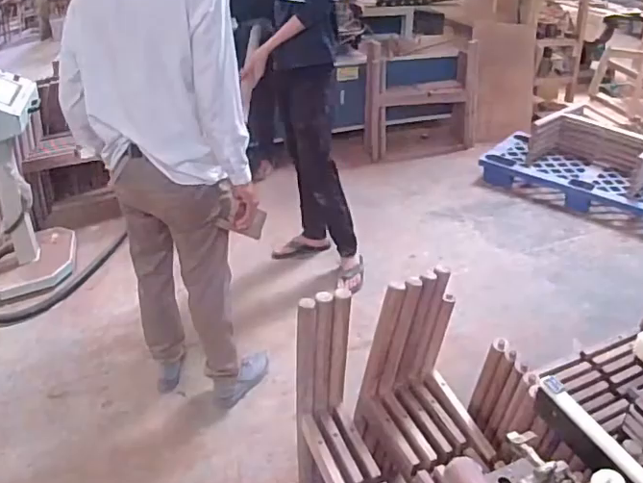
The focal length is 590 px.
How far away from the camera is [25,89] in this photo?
7.715 ft

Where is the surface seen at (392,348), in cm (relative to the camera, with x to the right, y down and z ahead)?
(16.7, 25.2, 138.8)

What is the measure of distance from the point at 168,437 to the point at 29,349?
3.141ft

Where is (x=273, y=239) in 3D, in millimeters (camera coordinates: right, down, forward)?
(-221, -11, 2721)

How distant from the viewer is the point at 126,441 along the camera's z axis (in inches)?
71.61

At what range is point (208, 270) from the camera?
1758mm

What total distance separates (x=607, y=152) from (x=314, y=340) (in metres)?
2.427

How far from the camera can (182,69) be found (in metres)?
1.369

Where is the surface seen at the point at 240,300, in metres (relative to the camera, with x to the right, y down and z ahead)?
(-0.339, 0.236, 2.431)

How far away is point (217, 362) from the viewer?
6.136 feet

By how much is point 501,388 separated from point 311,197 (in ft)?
4.592

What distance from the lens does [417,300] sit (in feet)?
4.438

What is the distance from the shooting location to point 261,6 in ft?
7.793

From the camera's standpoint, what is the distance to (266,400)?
193.5 centimetres

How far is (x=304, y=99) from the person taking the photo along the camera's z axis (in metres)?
2.159
